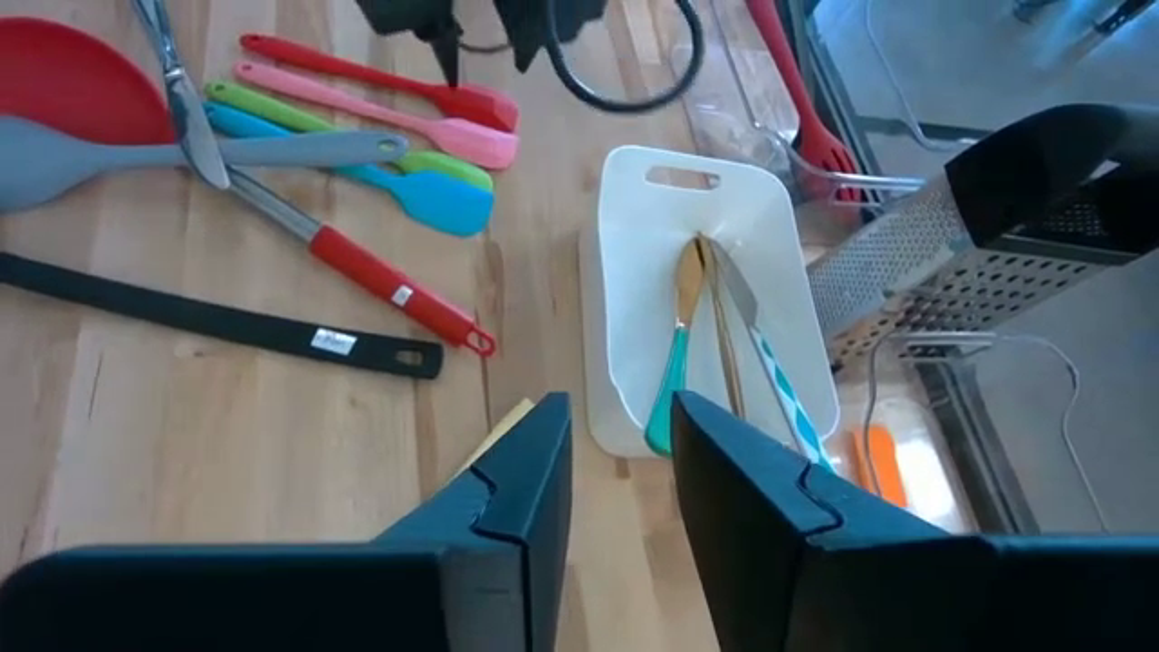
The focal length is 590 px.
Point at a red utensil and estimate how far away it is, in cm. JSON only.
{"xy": [473, 102], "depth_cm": 46.1}
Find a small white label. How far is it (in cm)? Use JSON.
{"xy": [332, 341], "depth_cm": 35.2}
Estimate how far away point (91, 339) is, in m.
0.322
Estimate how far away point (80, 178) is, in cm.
34.6
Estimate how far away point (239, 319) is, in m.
0.344
